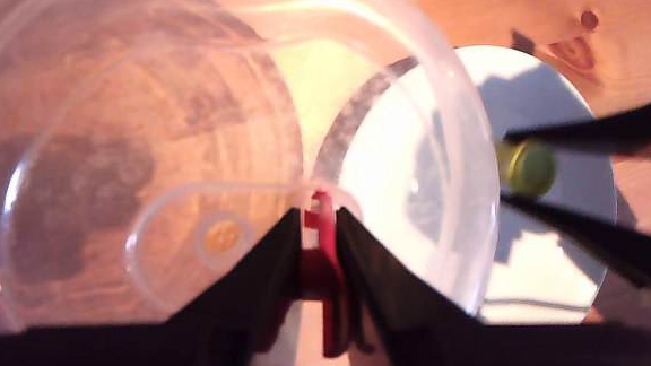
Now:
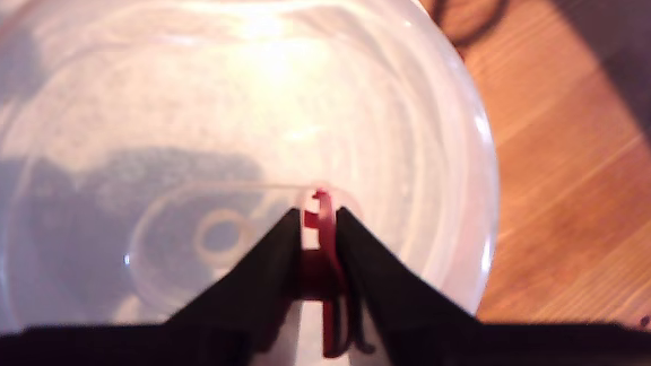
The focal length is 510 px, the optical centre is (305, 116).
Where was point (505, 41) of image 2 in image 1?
[630, 172]
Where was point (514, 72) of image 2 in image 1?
[632, 194]
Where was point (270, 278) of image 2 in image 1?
on the gripper
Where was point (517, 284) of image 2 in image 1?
hidden
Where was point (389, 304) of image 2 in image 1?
on the gripper
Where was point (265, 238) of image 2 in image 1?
on the gripper
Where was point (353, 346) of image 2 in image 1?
on the gripper
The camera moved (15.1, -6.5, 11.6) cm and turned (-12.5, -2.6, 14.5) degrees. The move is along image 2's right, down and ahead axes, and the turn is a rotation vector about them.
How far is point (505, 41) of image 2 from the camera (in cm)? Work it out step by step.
Match in image 1: (630, 172)
Lens distortion: small
With the camera's turn undone = (630, 172) rotated by (12.5, 2.6, -14.5) degrees = (659, -29)
Shift in x = 659 − 505 = 154 px
Pixels from centre = 659 − 305 = 354 px
Depth = (focal length × move right − pixels from centre × move ahead) / shift = (510 × 15.1 − 354 × 11.6) / 154 = (7701 − 4106.4) / 154 = 3594.6 / 154 = 23.3 cm
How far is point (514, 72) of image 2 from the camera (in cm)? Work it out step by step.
Match in image 1: (632, 194)
Lens distortion: small
With the camera's turn undone = (632, 194) rotated by (12.5, 2.6, -14.5) degrees = (664, -7)
Shift in x = 664 − 514 = 150 px
Pixels from centre = 664 − 305 = 359 px
Depth = (focal length × move right − pixels from centre × move ahead) / shift = (510 × 15.1 − 359 × 11.6) / 150 = (7701 − 4164.4) / 150 = 3536.6 / 150 = 23.6 cm
